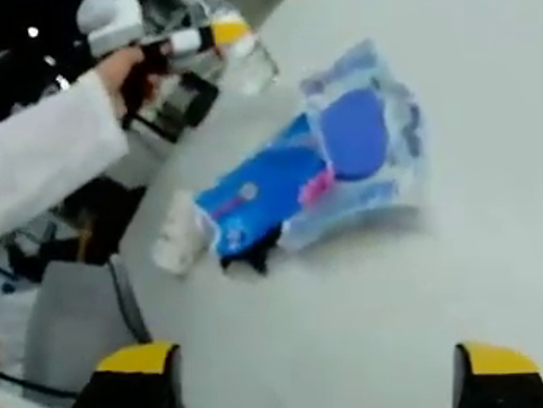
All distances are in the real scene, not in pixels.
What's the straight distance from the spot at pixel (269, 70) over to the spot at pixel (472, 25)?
0.246 meters

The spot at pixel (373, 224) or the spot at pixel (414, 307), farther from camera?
the spot at pixel (373, 224)

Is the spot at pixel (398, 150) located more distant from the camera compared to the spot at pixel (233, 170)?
no

